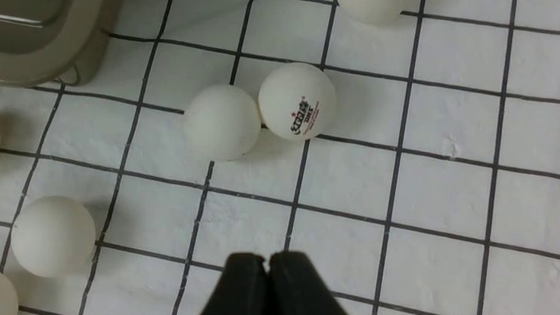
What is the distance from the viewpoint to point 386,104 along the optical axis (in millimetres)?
371

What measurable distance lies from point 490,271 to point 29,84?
23.3cm

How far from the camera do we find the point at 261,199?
361mm

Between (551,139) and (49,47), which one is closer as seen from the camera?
(49,47)

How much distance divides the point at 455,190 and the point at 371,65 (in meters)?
0.080

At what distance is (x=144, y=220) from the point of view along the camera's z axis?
14.23 inches

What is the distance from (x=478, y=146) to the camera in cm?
36.1

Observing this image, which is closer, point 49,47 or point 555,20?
point 49,47

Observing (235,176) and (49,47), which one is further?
(235,176)

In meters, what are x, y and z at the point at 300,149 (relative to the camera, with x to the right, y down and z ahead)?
(0.011, -0.004, 0.367)

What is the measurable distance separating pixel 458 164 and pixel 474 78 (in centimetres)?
4.9

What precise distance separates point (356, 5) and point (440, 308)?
159 mm

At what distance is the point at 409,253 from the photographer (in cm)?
34.8

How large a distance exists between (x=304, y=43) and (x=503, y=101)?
10.9 centimetres

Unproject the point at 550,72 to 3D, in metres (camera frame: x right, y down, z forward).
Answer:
(0.141, -0.045, 0.370)

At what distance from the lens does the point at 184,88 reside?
0.381 m

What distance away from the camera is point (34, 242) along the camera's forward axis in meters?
0.327

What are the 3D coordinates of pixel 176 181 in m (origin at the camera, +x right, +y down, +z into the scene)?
(-0.055, 0.013, 0.366)

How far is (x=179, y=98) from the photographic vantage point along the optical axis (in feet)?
1.246

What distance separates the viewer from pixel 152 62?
387mm

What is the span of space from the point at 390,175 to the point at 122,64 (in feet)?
0.529
